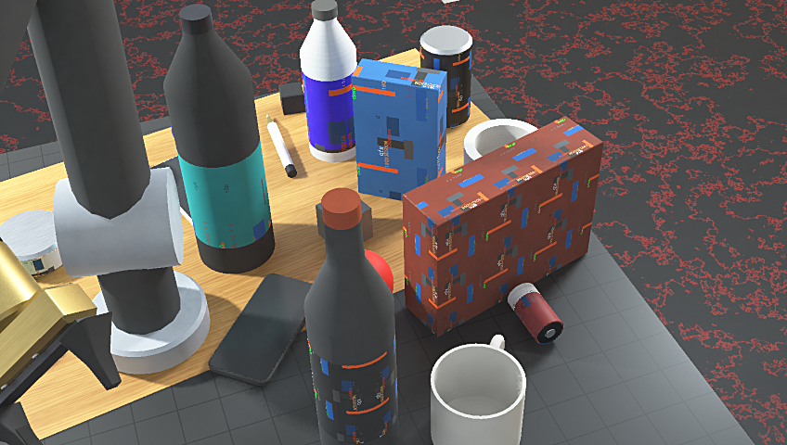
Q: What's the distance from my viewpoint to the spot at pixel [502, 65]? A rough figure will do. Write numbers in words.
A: two hundred eighty-five centimetres
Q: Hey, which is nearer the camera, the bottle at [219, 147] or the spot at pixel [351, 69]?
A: the bottle at [219, 147]
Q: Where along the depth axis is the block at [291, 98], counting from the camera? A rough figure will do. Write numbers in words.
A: one hundred thirty-four centimetres
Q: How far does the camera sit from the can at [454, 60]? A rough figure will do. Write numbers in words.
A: one hundred twenty-five centimetres
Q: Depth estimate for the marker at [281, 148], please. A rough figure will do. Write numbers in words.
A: one hundred twenty-eight centimetres
